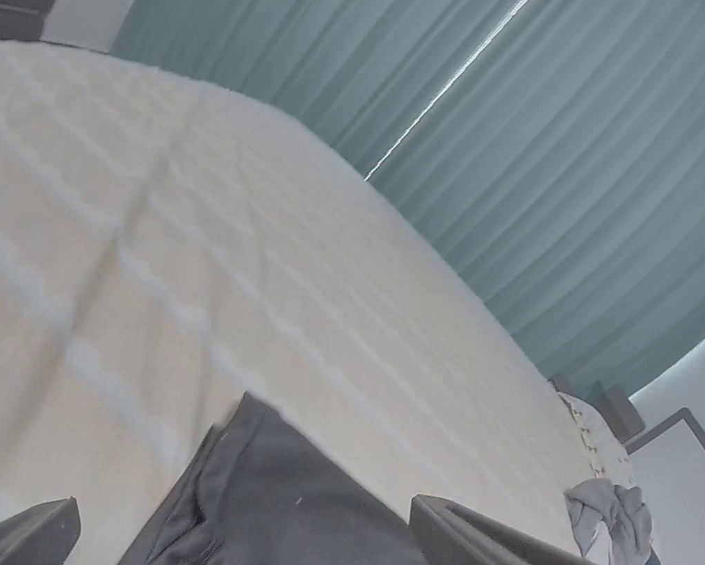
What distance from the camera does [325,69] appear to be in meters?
1.536

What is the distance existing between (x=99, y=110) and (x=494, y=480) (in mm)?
611

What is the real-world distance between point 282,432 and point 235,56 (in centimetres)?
188.9

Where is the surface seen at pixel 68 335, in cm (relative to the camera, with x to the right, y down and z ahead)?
(-13.3, 2.3, 13.5)

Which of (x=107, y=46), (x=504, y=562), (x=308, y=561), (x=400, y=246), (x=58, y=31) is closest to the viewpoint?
(x=504, y=562)

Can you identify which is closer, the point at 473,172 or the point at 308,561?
the point at 308,561

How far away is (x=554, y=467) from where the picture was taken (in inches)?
26.61

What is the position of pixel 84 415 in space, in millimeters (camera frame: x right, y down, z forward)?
(-113, 57, 119)

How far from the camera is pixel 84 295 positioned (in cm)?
15.6

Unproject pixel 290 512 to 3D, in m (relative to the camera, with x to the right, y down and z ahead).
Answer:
(-0.024, 0.109, 0.151)

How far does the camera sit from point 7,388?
96 mm

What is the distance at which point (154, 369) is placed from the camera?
6.48 inches

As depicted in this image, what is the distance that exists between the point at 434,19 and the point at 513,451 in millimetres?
1612

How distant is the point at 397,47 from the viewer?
146.4 centimetres

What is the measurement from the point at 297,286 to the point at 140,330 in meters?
0.185

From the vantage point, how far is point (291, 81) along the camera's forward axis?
5.158 ft

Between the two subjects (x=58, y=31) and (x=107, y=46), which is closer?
(x=58, y=31)

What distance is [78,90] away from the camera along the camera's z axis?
29.9cm

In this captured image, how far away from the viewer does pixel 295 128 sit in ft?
3.701

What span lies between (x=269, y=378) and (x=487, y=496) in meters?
0.294

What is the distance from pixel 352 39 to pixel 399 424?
1660mm

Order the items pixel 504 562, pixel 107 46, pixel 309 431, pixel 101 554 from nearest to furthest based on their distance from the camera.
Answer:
pixel 504 562
pixel 101 554
pixel 309 431
pixel 107 46
